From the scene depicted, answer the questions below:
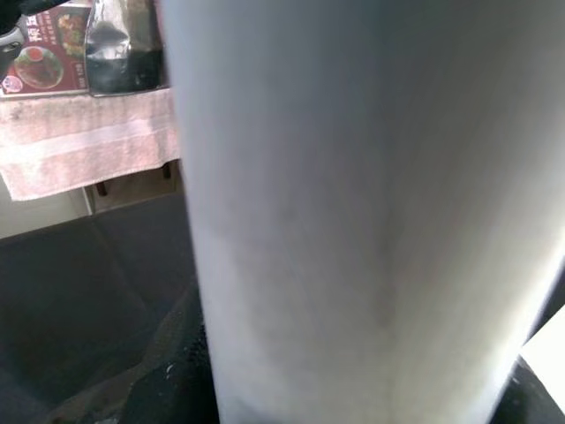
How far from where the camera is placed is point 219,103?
4.6 centimetres

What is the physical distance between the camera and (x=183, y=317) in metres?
0.072

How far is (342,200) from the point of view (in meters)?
0.047

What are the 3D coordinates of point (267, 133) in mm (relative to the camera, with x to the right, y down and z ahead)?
(-2, -10, 46)

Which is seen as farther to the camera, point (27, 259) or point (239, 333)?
point (27, 259)

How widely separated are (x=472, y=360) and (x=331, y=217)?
0.116ft

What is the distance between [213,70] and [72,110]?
0.907 meters

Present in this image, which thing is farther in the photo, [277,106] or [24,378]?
[24,378]

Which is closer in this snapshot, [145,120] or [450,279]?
[450,279]

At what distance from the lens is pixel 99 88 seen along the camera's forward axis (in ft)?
2.659

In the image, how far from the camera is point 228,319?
6.1cm

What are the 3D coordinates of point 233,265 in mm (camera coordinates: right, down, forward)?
(-8, 9, 56)

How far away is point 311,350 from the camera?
5.7cm

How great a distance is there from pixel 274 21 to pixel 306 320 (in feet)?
0.136

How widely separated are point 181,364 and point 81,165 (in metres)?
0.924

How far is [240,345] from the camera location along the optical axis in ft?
0.202

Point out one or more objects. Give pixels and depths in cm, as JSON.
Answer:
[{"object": "leg", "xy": [361, 213], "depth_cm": 4.7}]

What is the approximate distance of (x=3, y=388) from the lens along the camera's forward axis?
203mm
